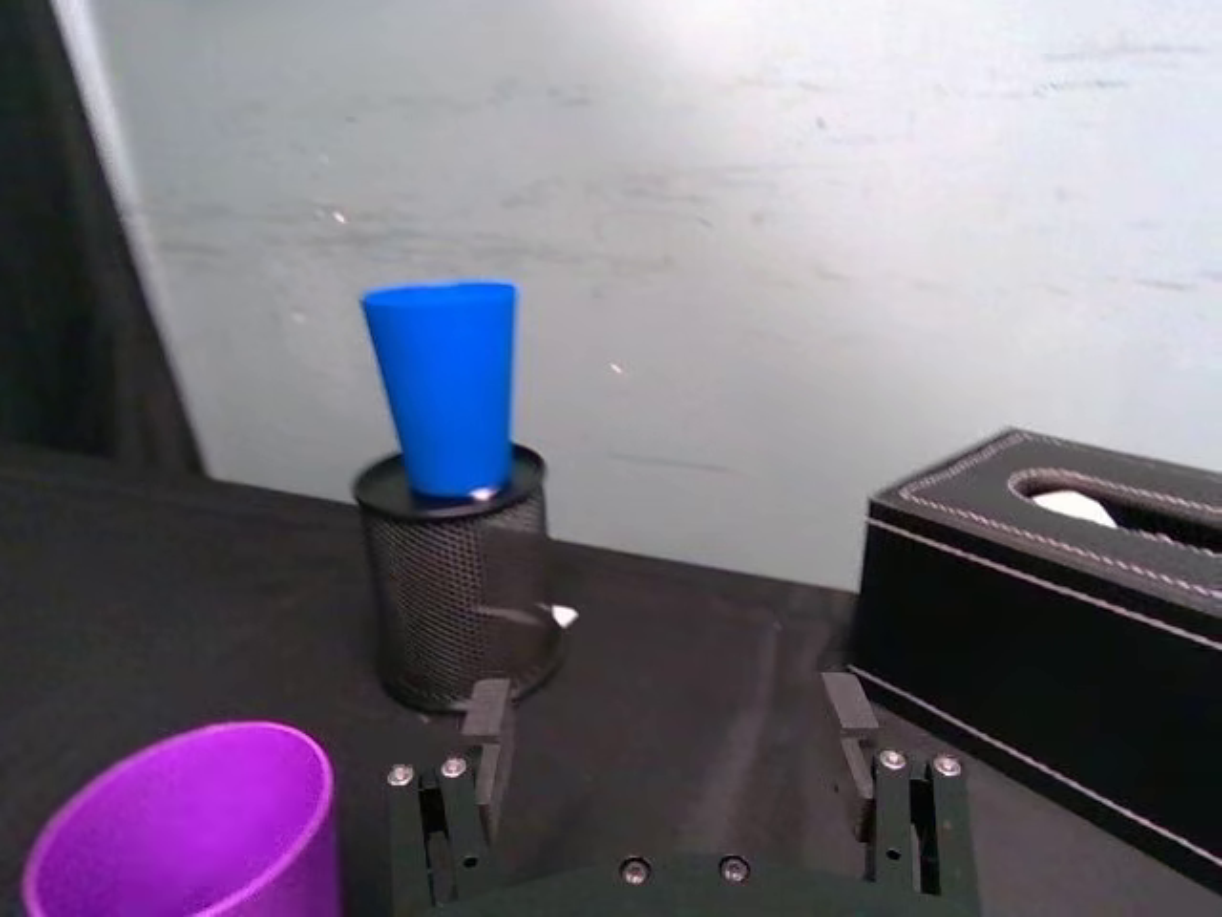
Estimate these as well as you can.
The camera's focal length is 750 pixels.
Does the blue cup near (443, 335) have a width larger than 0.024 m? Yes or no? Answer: yes
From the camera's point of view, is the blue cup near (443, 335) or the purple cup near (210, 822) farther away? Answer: the blue cup
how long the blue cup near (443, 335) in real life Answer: approx. 0.095 m
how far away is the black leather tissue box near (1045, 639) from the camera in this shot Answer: approx. 0.259 m
